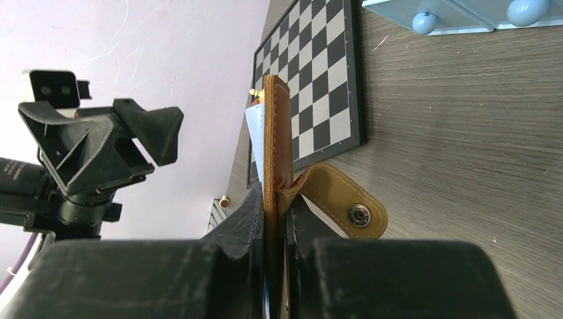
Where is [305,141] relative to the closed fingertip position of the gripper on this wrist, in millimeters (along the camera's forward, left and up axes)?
(252, -35, 44)

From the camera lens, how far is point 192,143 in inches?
29.96

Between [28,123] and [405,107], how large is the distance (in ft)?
1.148

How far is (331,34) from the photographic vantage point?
38.7 centimetres

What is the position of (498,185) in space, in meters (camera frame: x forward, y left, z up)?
(0.203, -0.154, -0.018)

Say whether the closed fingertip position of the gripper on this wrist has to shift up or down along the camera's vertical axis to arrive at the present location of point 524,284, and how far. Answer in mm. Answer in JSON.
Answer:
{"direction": "down", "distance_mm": 62}

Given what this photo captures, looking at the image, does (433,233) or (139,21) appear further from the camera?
(139,21)

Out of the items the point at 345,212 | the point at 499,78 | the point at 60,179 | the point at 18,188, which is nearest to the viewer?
the point at 345,212

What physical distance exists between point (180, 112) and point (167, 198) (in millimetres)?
560

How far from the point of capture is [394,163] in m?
0.288

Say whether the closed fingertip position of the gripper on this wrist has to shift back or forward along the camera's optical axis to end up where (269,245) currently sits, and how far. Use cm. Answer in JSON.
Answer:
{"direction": "back", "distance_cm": 5.0}

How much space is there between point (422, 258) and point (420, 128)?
10.37 inches

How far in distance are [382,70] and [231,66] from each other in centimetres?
52.0

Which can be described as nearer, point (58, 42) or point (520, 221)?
point (520, 221)

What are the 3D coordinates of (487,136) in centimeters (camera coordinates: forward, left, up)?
(21.5, -15.5, 1.8)

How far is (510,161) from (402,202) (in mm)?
95

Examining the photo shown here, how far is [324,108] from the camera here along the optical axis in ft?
1.228

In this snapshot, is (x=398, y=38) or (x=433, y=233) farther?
(x=398, y=38)

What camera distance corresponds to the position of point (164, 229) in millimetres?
784

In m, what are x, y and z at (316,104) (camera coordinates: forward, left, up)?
(0.393, -0.045, 0.077)

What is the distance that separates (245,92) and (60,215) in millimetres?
544

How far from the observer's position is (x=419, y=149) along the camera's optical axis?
0.265 metres

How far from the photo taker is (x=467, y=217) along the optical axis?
219mm

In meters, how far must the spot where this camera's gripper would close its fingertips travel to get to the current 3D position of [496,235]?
0.165

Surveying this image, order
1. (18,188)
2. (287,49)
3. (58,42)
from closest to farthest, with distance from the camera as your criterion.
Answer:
(18,188)
(287,49)
(58,42)

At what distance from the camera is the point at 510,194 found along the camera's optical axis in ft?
0.644

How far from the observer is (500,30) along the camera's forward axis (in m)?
0.218
